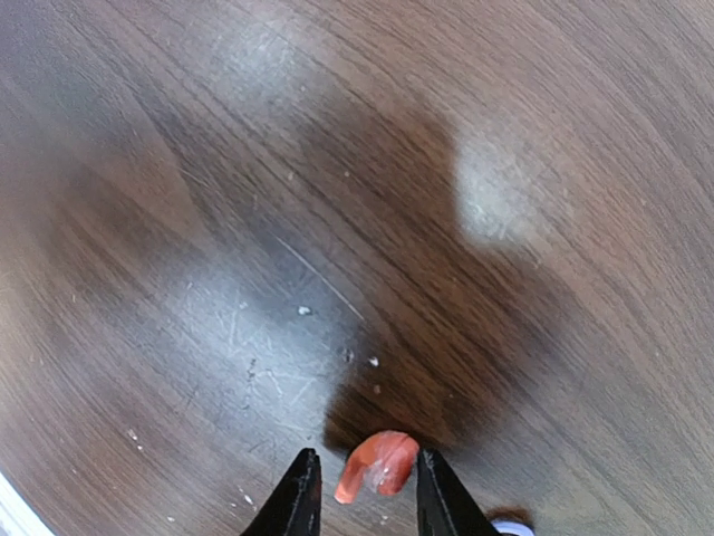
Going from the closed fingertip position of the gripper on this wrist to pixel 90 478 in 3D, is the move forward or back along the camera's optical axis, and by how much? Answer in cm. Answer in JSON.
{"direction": "forward", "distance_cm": 3.5}

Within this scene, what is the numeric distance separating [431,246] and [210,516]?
12.9 cm

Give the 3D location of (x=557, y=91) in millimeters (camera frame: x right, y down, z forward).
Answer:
(46, -41, 75)

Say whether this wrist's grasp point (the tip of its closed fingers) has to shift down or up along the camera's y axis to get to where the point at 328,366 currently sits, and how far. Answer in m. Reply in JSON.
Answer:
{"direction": "up", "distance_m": 0.028}

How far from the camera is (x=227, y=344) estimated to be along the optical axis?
99 mm

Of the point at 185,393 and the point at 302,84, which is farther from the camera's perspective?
the point at 185,393

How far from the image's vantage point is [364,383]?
95 millimetres

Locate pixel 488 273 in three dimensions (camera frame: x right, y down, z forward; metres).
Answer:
(0.029, 0.002, 0.085)

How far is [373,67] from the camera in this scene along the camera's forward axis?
0.265 ft

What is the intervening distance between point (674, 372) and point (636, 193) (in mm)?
54

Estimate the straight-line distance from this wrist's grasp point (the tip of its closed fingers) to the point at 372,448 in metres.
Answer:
0.006

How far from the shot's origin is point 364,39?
8.0cm

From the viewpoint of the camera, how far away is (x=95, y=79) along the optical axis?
0.092m

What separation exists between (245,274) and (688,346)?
0.127 meters

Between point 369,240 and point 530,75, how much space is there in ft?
0.183

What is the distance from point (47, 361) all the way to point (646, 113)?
0.223 metres

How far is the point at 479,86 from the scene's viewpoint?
78mm

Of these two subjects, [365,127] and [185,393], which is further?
[185,393]

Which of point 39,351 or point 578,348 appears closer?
point 578,348

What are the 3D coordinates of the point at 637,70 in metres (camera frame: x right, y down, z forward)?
(0.070, -0.050, 0.070)

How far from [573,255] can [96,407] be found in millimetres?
168

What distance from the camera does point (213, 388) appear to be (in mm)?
103

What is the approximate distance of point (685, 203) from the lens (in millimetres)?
74

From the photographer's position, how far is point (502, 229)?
3.27 inches

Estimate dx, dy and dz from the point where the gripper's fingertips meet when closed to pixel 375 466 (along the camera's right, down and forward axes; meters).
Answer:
(0.002, -0.001, -0.001)
